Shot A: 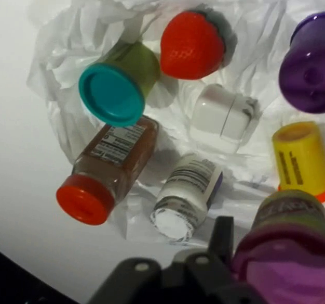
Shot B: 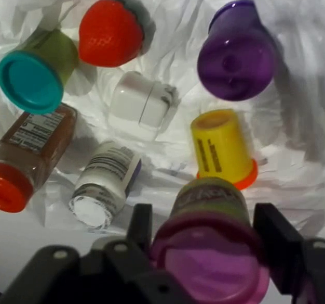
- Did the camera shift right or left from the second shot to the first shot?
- Left
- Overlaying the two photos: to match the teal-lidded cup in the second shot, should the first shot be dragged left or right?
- Left
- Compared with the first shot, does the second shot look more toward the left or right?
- Right
